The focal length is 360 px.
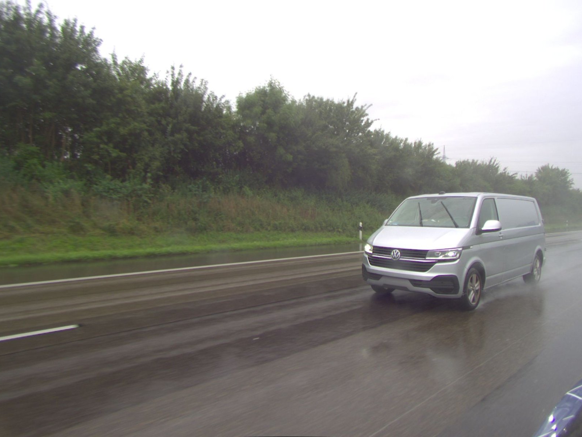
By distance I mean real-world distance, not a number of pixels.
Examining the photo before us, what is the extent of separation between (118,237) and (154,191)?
441 cm

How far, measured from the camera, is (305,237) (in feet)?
69.1

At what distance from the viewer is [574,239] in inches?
506

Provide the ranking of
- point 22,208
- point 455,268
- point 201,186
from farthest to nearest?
point 201,186 > point 22,208 > point 455,268

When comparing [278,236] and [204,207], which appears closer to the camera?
[204,207]

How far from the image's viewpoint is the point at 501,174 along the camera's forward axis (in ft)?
167

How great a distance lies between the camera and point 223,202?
19915mm

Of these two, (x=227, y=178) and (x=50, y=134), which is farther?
(x=227, y=178)

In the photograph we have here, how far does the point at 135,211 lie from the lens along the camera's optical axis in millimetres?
16970

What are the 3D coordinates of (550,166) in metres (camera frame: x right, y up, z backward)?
(51.51, 9.80, -71.84)

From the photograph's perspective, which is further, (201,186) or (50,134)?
(201,186)

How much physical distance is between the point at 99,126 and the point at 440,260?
17.0 metres

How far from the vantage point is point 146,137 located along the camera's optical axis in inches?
713

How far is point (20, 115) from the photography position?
17109mm

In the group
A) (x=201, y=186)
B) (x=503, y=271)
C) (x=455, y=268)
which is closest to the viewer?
(x=455, y=268)

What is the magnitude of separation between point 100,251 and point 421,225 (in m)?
10.5

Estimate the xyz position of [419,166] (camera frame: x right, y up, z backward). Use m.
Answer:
(12.24, 4.75, -34.44)

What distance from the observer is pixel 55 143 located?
18.0m

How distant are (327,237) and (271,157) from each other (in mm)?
8499

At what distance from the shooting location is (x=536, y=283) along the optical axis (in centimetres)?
740

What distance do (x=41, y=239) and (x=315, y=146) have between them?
17022 mm

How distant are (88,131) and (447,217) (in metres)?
18.3

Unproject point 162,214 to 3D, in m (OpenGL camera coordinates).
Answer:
(-6.15, 0.17, -17.25)
